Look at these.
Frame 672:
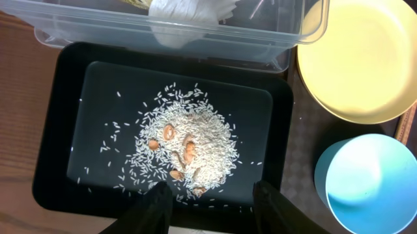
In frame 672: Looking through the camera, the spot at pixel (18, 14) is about 199 millimeters away.
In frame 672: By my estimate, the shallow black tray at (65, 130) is 255 millimeters from the camera.
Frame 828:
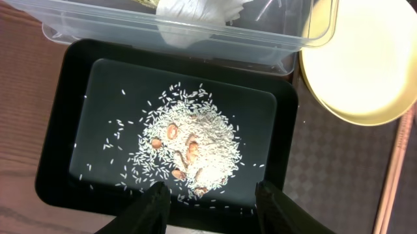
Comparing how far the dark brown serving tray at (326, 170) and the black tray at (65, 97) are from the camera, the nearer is the black tray.
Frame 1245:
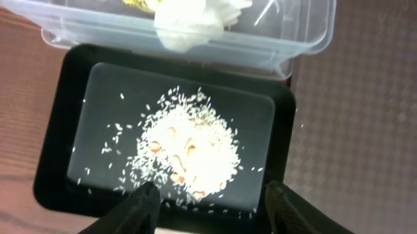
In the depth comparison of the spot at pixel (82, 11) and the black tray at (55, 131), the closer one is the spot at pixel (82, 11).
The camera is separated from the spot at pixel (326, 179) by 285 millimeters.
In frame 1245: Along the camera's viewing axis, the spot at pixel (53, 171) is 243 millimeters out.
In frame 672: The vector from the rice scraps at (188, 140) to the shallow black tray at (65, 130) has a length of 151 millimeters.
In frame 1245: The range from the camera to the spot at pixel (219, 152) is 274 millimeters.
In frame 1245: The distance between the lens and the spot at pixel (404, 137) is 296 millimeters.
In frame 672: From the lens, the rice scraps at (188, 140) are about 268 millimeters away.
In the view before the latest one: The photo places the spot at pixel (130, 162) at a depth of 268 millimeters.
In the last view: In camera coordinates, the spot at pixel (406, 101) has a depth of 299 millimeters.
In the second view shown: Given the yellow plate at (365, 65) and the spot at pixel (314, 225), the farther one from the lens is the yellow plate at (365, 65).
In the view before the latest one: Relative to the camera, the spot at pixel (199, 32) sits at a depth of 189 millimeters.
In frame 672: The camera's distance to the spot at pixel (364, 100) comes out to 289 millimeters.
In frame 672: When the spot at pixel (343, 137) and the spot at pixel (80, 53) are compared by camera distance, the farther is the spot at pixel (343, 137).
